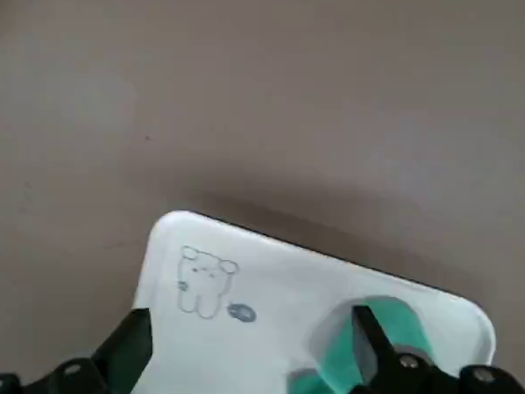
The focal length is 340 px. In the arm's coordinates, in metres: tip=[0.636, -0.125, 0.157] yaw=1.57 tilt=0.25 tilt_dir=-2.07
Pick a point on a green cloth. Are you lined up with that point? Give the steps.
Green cloth: at (337, 375)
Where the gripper would land: (302, 251)
Gap right in the image ≈ 0.032 m
Gap up in the image ≈ -0.092 m
Image right, in the arm's axes = (cos(yaw), sin(yaw)) = (cos(1.57), sin(1.57)) = (0.001, 1.000)
Image up, in the arm's axes = (-sin(yaw), cos(yaw)) = (-1.000, 0.001)
Move = gap right × image right + gap up × image up = 0.032 × (0.001, 1.000) + (-0.092) × (-1.000, 0.001) = (0.092, 0.032) m
Target = tip + move = (0.636, -0.125) + (0.092, 0.032) = (0.728, -0.093) m
Length of the move = √(0.092² + 0.032²) = 0.097 m
Lined up (within 0.02 m)? 0.097 ≥ 0.02, so no
